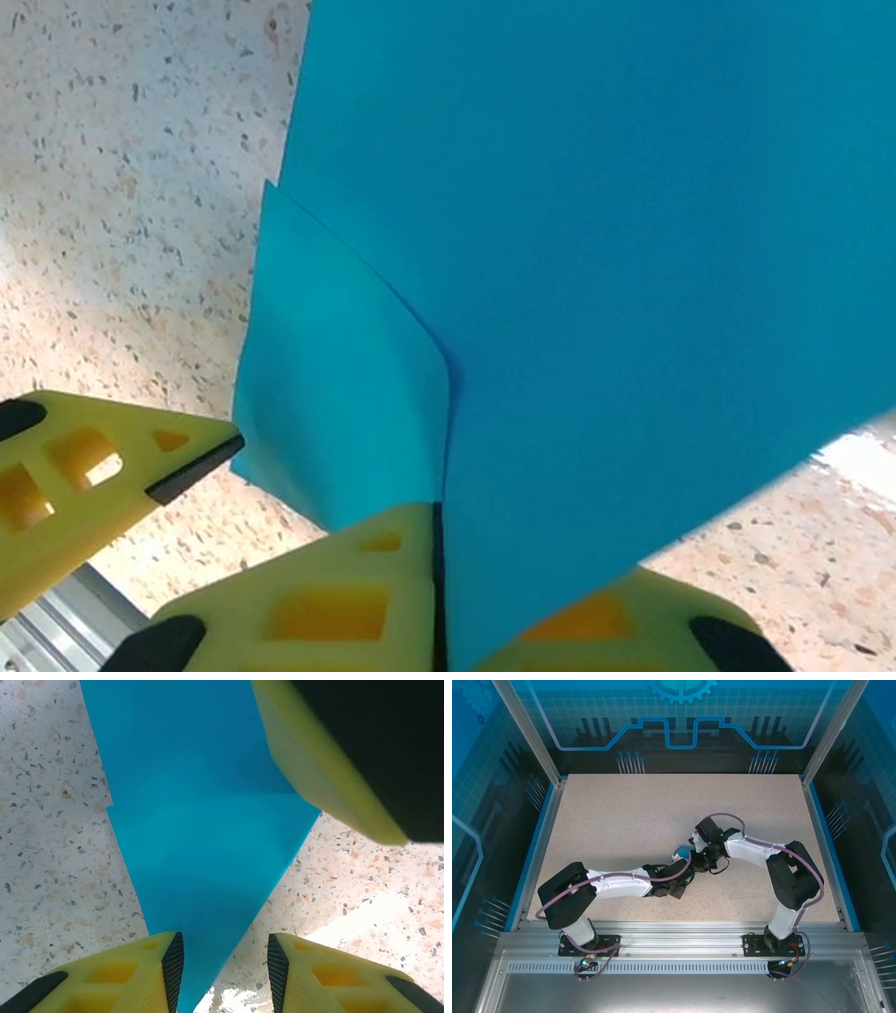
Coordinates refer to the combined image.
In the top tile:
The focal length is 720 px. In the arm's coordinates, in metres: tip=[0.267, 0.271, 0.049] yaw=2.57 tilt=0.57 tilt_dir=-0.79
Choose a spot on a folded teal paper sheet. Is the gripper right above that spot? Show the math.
Folded teal paper sheet: pixel (670, 100)
Going straight down, the gripper lands at: (570, 400)
Error right in the picture ≈ 0.013 m
Error up in the picture ≈ 0.052 m
Picture right, in the arm's axes = (cos(yaw), sin(yaw)) = (cos(2.57), sin(2.57)) = (-0.841, 0.541)
Picture up, in the arm's axes = (-sin(yaw), cos(yaw)) = (-0.541, -0.841)
Move = error right × picture right + error up × picture up = 0.013 × (-0.841, 0.541) + 0.052 × (-0.541, -0.841) = (-0.039, -0.037) m
New position = tip + move = (0.267, 0.271) + (-0.039, -0.037) = (0.228, 0.234) m
Length of the move = √((-0.039)² + (-0.037)²) = 0.054 m
Lined up (within 0.02 m)? 0.054 ≥ 0.02, so no
